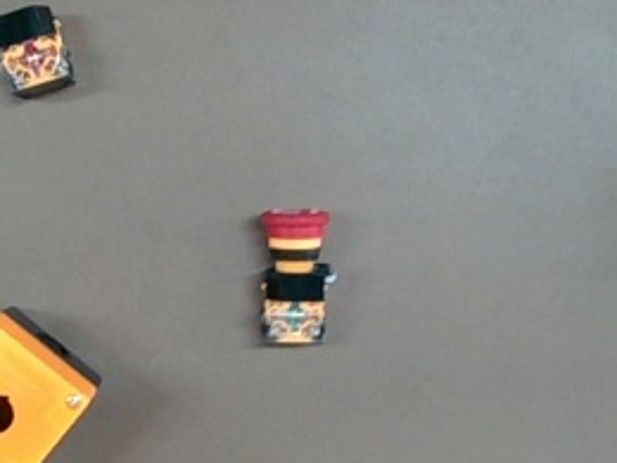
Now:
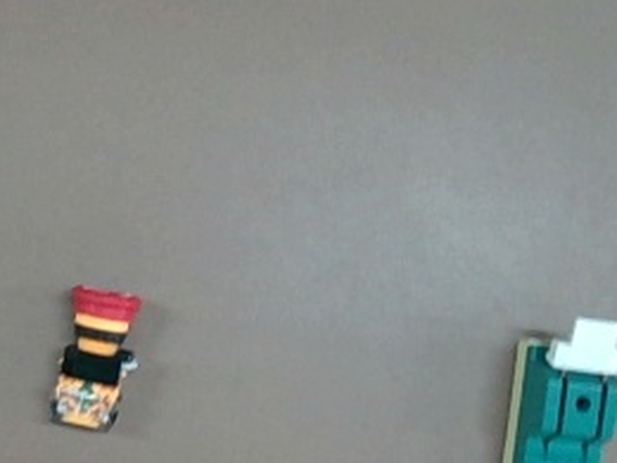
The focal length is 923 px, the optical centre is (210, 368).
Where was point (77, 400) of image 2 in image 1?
[287, 320]
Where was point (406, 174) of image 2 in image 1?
[561, 32]
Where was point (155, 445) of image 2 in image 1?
[362, 347]
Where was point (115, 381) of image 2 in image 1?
[320, 296]
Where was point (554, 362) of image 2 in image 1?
out of view
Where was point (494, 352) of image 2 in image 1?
out of view
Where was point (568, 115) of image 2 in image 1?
out of view
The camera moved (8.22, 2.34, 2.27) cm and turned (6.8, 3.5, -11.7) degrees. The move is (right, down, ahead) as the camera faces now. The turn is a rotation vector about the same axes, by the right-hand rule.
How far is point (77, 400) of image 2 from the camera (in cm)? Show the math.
In image 1: (287, 320)
Lens distortion: small
Corrected for the turn = (287, 320) rotated by (-6.8, -3.5, 11.7) degrees = (228, 440)
Parallax in x = 228 - 77 = 151 px
Pixels from centre = 228 - 210 = 18 px
Depth = (focal length * move right - pixels from centre * move ahead) / parallax = (923 * 8.22 - 18 * 2.27) / 151 = (7587.06 - 40.86) / 151 = 7546.2 / 151 = 50.0 cm
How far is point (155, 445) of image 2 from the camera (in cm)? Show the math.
In image 1: (362, 347)
Lens distortion: small
Corrected for the turn = (362, 347) rotated by (-6.8, -3.5, 11.7) degrees = (296, 481)
Parallax in x = 296 - 155 = 141 px
Pixels from centre = 296 - 210 = 86 px
Depth = (focal length * move right - pixels from centre * move ahead) / parallax = (923 * 8.22 - 86 * 2.27) / 141 = (7587.06 - 195.22) / 141 = 7391.84 / 141 = 52.4 cm
